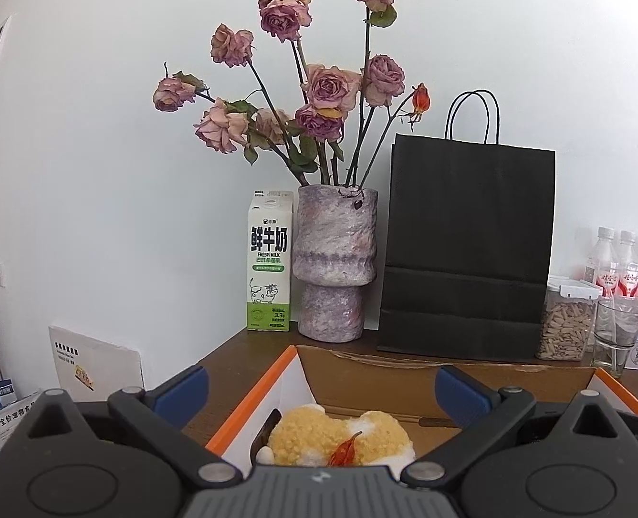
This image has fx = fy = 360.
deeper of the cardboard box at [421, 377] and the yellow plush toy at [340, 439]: The cardboard box.
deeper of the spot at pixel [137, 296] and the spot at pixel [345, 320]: The spot at pixel [137, 296].
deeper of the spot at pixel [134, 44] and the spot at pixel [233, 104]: The spot at pixel [134, 44].
